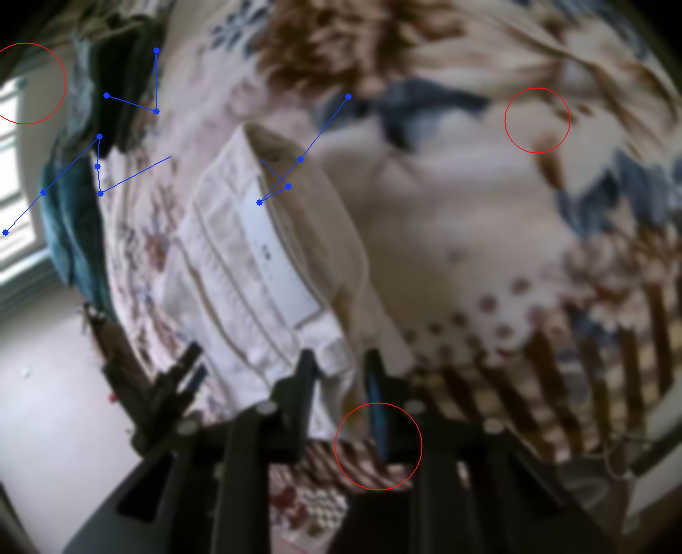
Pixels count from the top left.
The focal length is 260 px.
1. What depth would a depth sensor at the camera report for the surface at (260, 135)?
12.0 cm
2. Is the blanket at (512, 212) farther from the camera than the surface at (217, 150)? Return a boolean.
false
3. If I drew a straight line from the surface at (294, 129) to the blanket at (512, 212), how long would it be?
18.3 cm
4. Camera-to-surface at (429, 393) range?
20.8 cm
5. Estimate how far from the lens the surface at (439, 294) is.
18.0 cm
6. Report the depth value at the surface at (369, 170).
17.7 cm
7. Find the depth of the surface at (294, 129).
19.3 cm
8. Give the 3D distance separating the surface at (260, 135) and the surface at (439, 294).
15.6 cm
